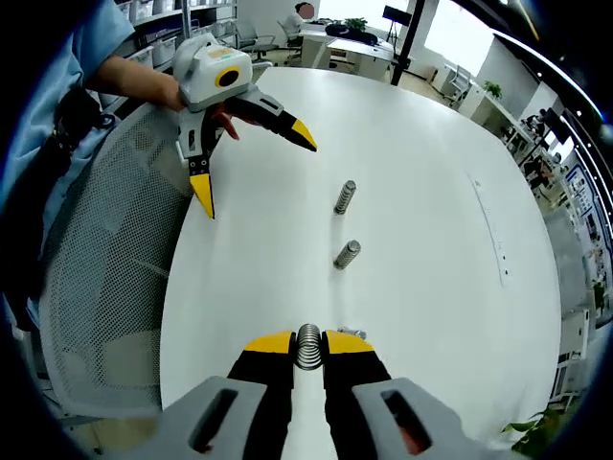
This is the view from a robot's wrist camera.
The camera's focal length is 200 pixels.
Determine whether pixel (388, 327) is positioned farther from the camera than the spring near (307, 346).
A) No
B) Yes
B
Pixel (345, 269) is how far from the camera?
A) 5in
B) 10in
B
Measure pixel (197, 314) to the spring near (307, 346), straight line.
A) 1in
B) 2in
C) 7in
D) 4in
C
